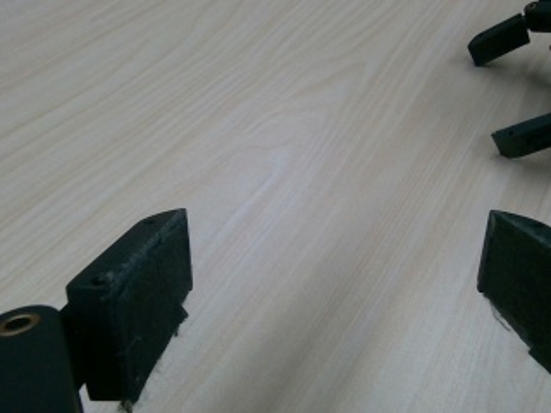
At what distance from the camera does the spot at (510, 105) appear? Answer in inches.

~10.6 inches.

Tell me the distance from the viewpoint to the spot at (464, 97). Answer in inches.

~10.8 inches.

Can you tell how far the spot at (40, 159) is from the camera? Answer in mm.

~223 millimetres.

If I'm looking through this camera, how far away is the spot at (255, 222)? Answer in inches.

~8.2 inches.

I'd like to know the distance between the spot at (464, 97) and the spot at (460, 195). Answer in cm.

~9.4 centimetres.

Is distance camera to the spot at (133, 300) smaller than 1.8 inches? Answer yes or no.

No.

